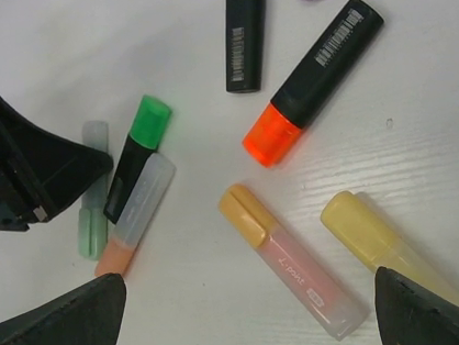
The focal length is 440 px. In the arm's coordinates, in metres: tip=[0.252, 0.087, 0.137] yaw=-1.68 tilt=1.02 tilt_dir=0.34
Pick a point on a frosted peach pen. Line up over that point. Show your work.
Frosted peach pen: at (136, 215)
Where the gripper would land: (360, 259)
Offset right in the picture: about -0.180 m
Offset up in the picture: about 0.027 m
Picture right, in the arm's axes = (cos(yaw), sin(yaw)) = (cos(-1.68), sin(-1.68)) = (-0.109, -0.994)
Picture up, in the arm's axes = (-sin(yaw), cos(yaw)) = (0.994, -0.109)
Move = offset right * picture right + offset up * picture up = -0.180 * (-0.109, -0.994) + 0.027 * (0.994, -0.109) = (0.046, 0.176) m
Goal = tip + move = (0.252, 0.087) + (0.046, 0.176) = (0.298, 0.263) m
Length of the move = sqrt(0.046^2 + 0.176^2) = 0.182 m
Lined up already (within 0.02 m)? 0.182 >= 0.02, so no
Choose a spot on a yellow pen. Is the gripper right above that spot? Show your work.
Yellow pen: at (371, 233)
Where the gripper would land: (360, 259)
Offset right in the picture: about 0.007 m
Offset up in the picture: about 0.014 m
Picture right, in the arm's axes = (cos(yaw), sin(yaw)) = (cos(-1.68), sin(-1.68)) = (-0.109, -0.994)
Picture up, in the arm's axes = (-sin(yaw), cos(yaw)) = (0.994, -0.109)
Move = offset right * picture right + offset up * picture up = 0.007 * (-0.109, -0.994) + 0.014 * (0.994, -0.109) = (0.013, -0.008) m
Goal = tip + move = (0.252, 0.087) + (0.013, -0.008) = (0.265, 0.079) m
Length of the move = sqrt(0.013^2 + (-0.008)^2) = 0.015 m
Lined up (within 0.02 m)? 0.015 < 0.02, so yes
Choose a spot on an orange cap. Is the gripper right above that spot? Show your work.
Orange cap: at (268, 137)
Where the gripper would land: (360, 259)
Offset right in the picture: about -0.055 m
Offset up in the picture: about 0.070 m
Picture right, in the arm's axes = (cos(yaw), sin(yaw)) = (cos(-1.68), sin(-1.68)) = (-0.109, -0.994)
Picture up, in the arm's axes = (-sin(yaw), cos(yaw)) = (0.994, -0.109)
Move = offset right * picture right + offset up * picture up = -0.055 * (-0.109, -0.994) + 0.070 * (0.994, -0.109) = (0.076, 0.047) m
Goal = tip + move = (0.252, 0.087) + (0.076, 0.047) = (0.328, 0.134) m
Length of the move = sqrt(0.076^2 + 0.047^2) = 0.089 m
Lined up (within 0.02 m)? 0.089 >= 0.02, so no
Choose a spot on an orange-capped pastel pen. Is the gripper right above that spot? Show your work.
Orange-capped pastel pen: at (248, 212)
Where the gripper would land: (360, 259)
Offset right in the picture: about -0.072 m
Offset up in the picture: about 0.026 m
Picture right, in the arm's axes = (cos(yaw), sin(yaw)) = (cos(-1.68), sin(-1.68)) = (-0.109, -0.994)
Picture up, in the arm's axes = (-sin(yaw), cos(yaw)) = (0.994, -0.109)
Move = offset right * picture right + offset up * picture up = -0.072 * (-0.109, -0.994) + 0.026 * (0.994, -0.109) = (0.034, 0.069) m
Goal = tip + move = (0.252, 0.087) + (0.034, 0.069) = (0.286, 0.156) m
Length of the move = sqrt(0.034^2 + 0.069^2) = 0.077 m
Lined up (within 0.02 m)? 0.077 >= 0.02, so no
